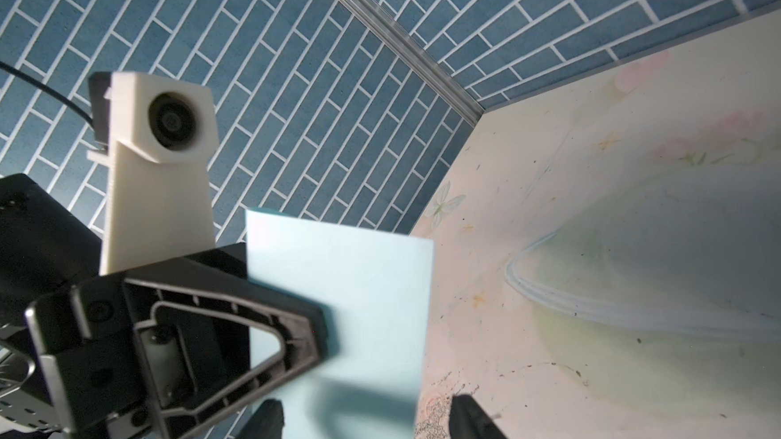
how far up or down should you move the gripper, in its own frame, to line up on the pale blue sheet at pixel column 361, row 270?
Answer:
0.040 m up.
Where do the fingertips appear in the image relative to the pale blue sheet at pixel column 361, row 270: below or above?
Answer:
Below.
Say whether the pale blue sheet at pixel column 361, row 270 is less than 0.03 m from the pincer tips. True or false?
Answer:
False.
